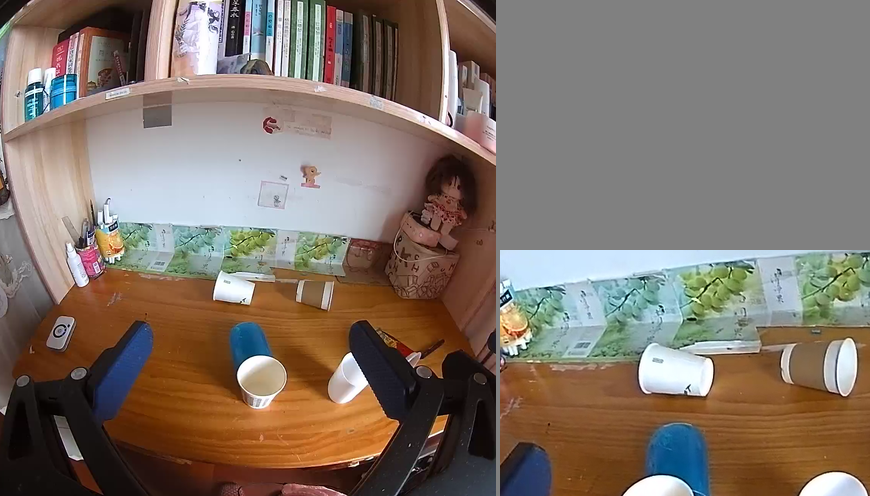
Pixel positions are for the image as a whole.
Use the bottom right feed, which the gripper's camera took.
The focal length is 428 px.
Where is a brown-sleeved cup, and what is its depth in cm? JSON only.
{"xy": [818, 367], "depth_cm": 50.3}
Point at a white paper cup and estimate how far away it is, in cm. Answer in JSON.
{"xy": [673, 370], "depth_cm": 55.5}
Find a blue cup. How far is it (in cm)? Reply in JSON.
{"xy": [676, 454], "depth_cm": 42.7}
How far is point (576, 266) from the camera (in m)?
0.728
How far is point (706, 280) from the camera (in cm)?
69.6
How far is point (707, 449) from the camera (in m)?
0.460
